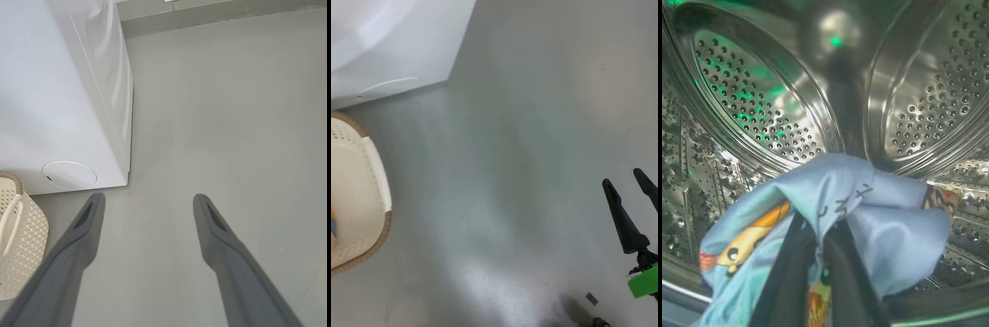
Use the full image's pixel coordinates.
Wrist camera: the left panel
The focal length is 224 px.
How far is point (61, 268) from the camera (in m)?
0.06
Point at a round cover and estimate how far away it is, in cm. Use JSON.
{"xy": [69, 174], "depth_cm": 43.4}
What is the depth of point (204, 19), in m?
0.82
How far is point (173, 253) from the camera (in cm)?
38.8
